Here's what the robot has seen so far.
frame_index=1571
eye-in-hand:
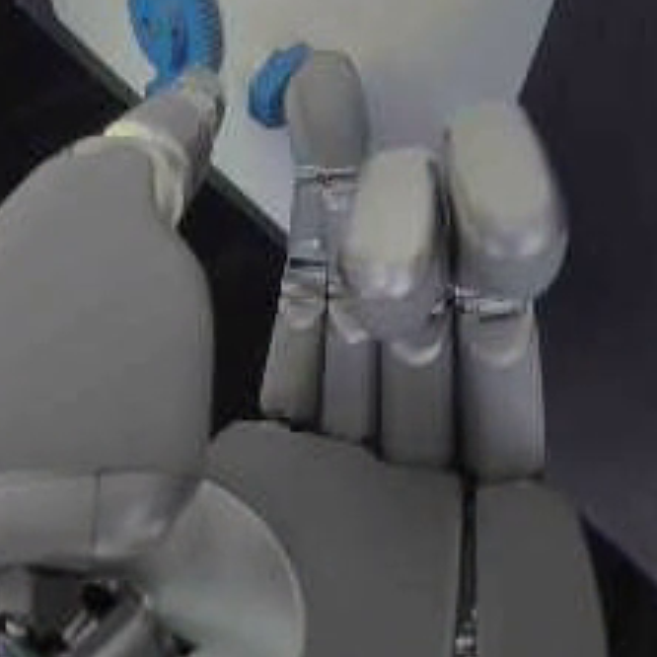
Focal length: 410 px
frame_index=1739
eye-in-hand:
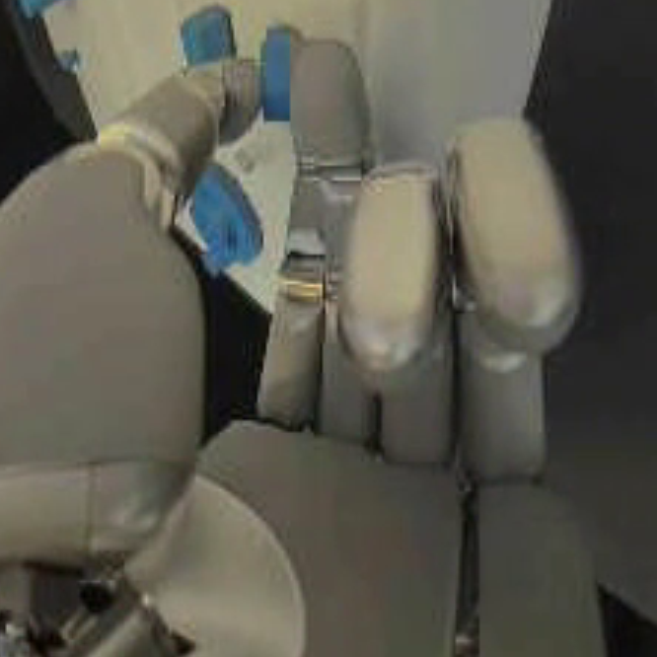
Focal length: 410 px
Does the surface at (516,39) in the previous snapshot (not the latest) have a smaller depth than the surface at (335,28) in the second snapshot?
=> yes
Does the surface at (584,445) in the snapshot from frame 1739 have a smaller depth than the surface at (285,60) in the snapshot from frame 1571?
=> no
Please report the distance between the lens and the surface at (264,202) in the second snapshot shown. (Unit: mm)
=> 219
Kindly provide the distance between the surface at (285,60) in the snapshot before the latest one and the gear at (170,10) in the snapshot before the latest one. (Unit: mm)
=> 69
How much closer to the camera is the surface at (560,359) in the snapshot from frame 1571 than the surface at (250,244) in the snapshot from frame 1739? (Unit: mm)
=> 100
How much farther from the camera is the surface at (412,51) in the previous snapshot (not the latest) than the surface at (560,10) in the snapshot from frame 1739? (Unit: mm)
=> 30
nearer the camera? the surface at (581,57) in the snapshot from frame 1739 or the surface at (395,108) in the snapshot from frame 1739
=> surface at (581,57) in the snapshot from frame 1739
